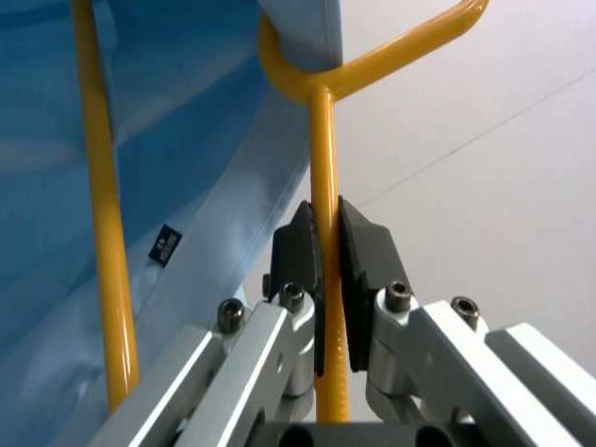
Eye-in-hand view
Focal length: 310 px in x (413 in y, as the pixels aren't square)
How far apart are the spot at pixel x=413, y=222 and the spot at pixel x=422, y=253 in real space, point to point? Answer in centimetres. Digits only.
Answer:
5.0
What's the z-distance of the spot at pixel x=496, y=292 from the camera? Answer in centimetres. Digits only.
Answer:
56.1
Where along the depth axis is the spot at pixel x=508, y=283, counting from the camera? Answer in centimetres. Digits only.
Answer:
56.4
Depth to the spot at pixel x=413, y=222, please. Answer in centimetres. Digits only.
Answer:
61.3
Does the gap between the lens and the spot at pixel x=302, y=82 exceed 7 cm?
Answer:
Yes
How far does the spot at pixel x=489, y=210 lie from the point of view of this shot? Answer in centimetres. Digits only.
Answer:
60.7
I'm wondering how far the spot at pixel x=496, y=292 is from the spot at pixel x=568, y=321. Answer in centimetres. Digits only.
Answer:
12.1
